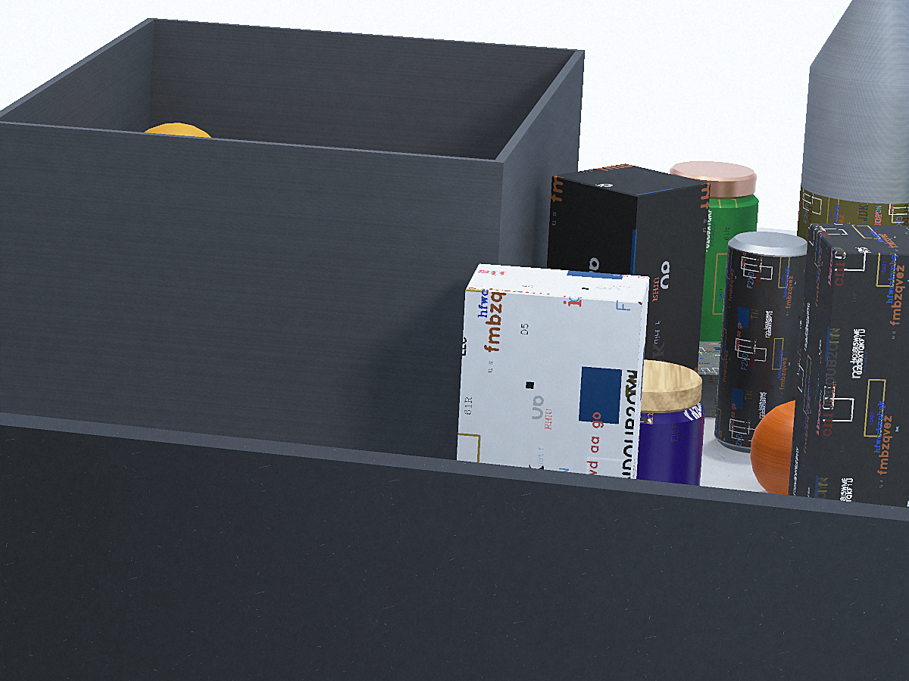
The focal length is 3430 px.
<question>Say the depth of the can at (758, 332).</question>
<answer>2.14 m</answer>
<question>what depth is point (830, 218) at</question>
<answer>2.19 m</answer>
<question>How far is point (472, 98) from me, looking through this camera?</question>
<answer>2.31 m</answer>
